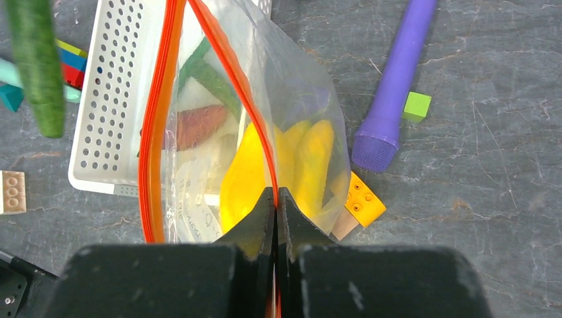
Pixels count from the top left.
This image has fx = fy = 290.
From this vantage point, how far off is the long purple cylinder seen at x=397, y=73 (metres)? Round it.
Depth: 0.32m.

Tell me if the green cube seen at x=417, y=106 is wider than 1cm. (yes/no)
yes

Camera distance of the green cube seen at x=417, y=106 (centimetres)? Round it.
32cm or so.

